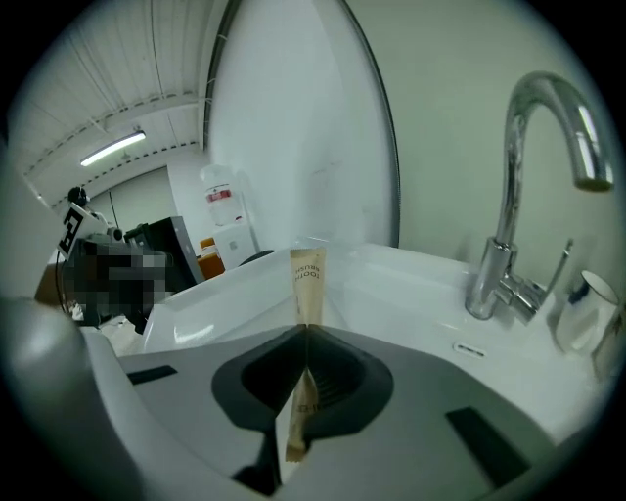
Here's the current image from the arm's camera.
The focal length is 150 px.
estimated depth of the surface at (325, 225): 43.7 cm.
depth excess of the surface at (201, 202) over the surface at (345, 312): 260.3 cm.
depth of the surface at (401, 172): 33.9 cm.
